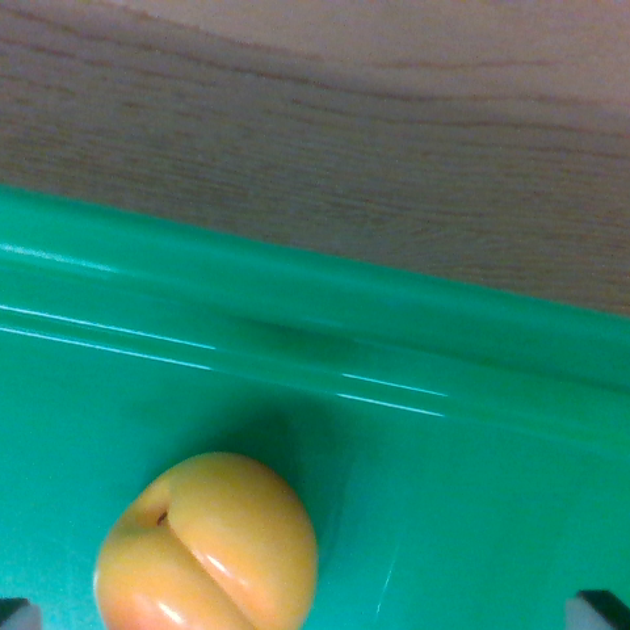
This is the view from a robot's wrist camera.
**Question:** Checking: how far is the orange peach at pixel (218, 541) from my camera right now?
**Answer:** 212 millimetres

